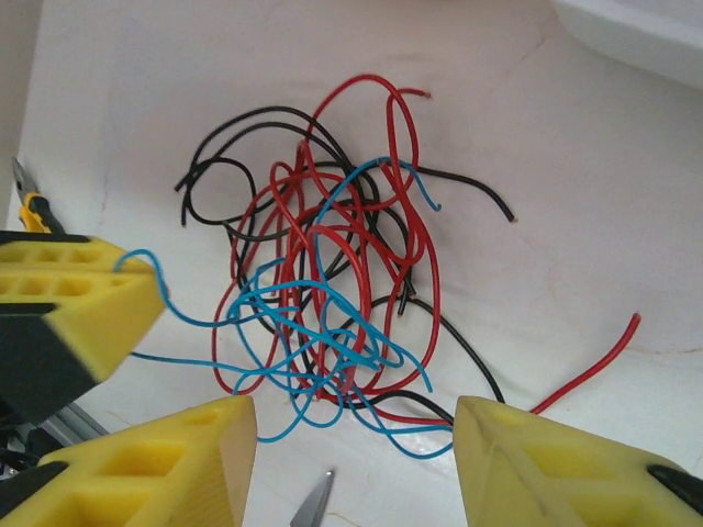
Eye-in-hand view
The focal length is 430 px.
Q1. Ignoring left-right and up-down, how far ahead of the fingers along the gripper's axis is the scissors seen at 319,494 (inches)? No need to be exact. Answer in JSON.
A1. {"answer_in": 4}

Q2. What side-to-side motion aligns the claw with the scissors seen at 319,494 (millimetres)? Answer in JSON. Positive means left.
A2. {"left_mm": 21}

